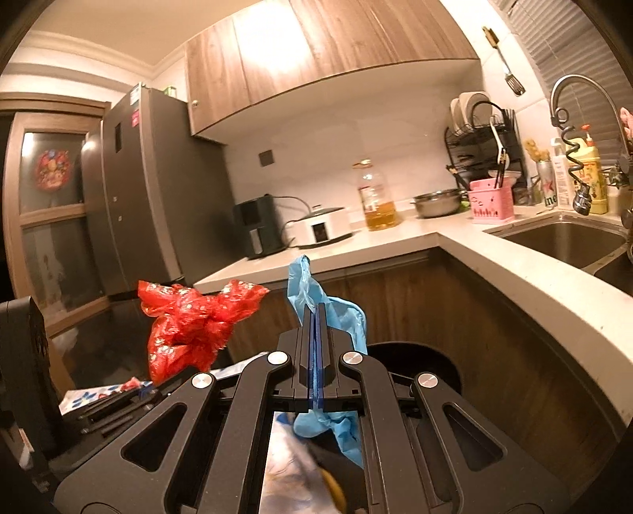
black trash bin pixel: (427, 366)
greater camera distance (the spot at pixel (494, 340), the spot at pixel (328, 136)): the spot at pixel (328, 136)
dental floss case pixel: not found
fridge pixel: (158, 198)
pixel of the wooden counter: (514, 285)
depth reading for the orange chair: orange chair not visible
